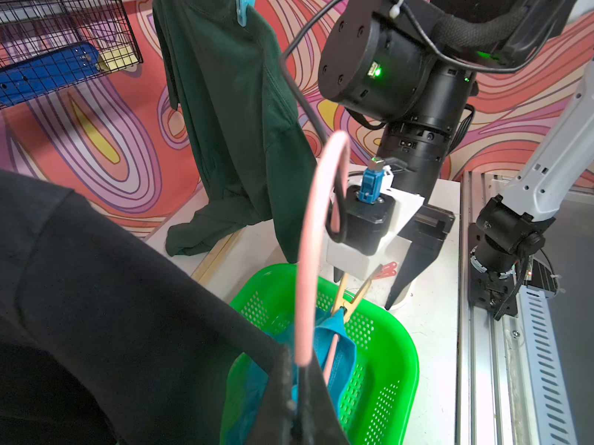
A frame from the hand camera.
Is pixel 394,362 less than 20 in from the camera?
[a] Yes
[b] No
a
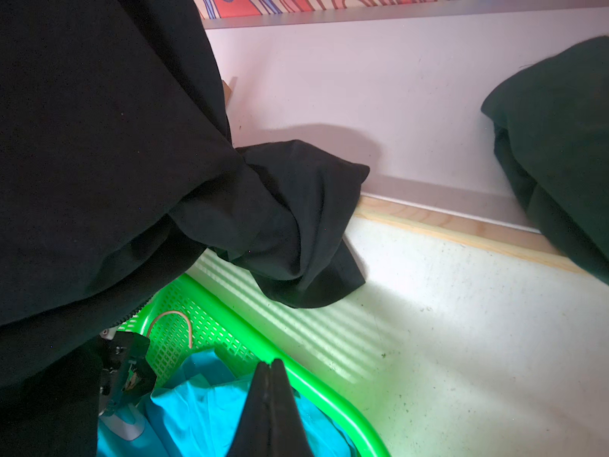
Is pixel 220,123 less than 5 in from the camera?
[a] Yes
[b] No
b
